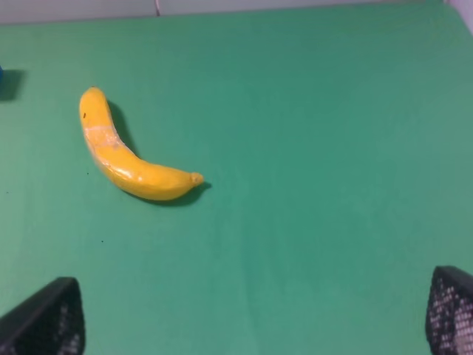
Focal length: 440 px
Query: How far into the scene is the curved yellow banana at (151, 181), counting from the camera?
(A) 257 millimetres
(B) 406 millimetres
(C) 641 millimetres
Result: B
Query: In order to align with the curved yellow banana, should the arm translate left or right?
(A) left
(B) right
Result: A
